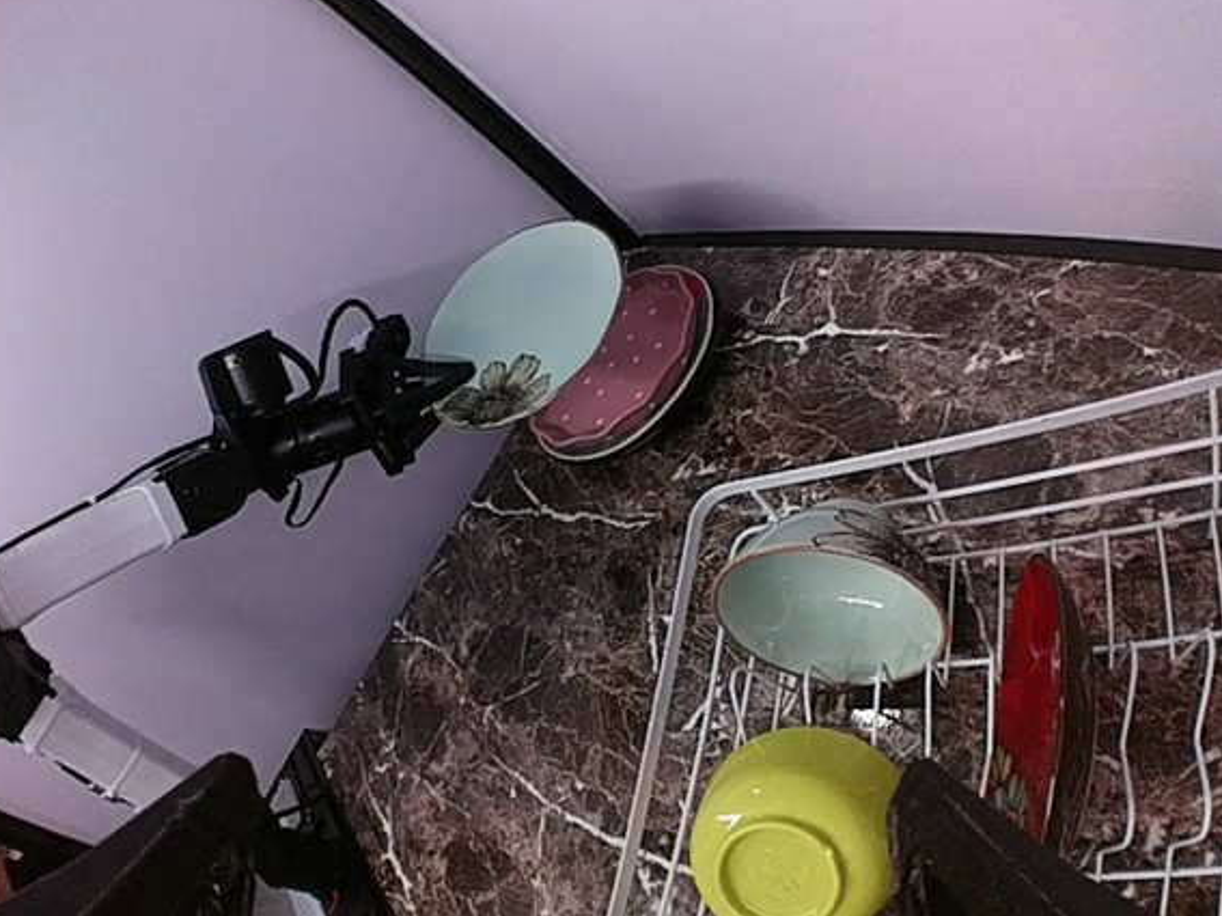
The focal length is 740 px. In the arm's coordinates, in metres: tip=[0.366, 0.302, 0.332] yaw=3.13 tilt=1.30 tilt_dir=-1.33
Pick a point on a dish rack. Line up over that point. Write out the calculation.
Dish rack: pixel (1149, 488)
Spot straight below the gripper: (1018, 884)
Error right in the picture ≈ 0.136 m
Error up in the picture ≈ 0.172 m
Picture right, in the arm's axes = (cos(yaw), sin(yaw)) = (cos(3.13), sin(3.13)) = (-1.000, 0.012)
Picture up, in the arm's axes = (-sin(yaw), cos(yaw)) = (-0.012, -1.000)
Move = error right × picture right + error up × picture up = 0.136 × (-1.000, 0.012) + 0.172 × (-0.012, -1.000) = (-0.138, -0.170) m
Goal = tip + move = (0.366, 0.302) + (-0.138, -0.170) = (0.228, 0.132) m
Length of the move = √((-0.138)² + (-0.170)²) = 0.219 m
Lined up already (within 0.02 m)? 0.219 ≥ 0.02, so no
